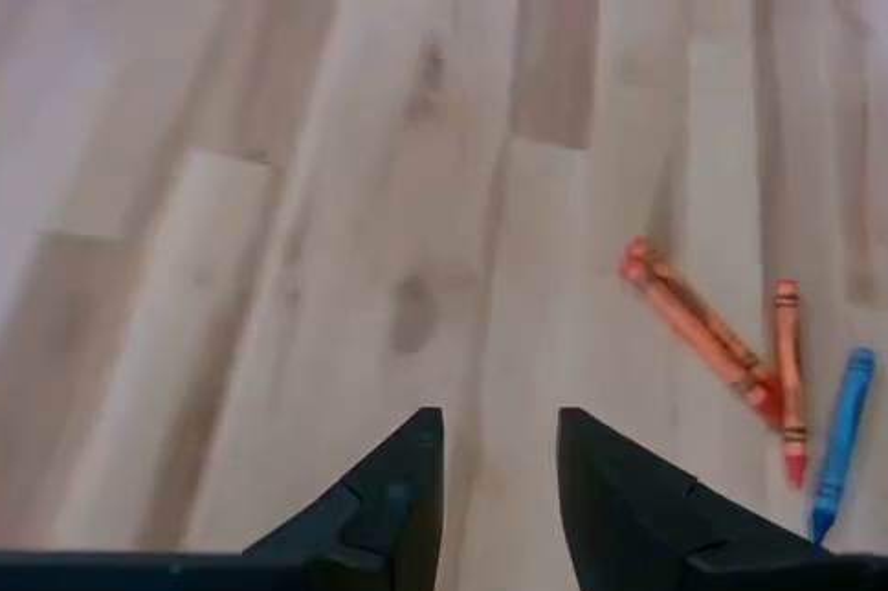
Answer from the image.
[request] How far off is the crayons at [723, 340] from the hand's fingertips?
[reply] 18.3 centimeters
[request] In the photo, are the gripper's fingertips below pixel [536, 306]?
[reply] yes
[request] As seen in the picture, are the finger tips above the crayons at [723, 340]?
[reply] no
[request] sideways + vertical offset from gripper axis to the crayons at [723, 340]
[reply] right 10.7 centimeters, down 3.4 centimeters
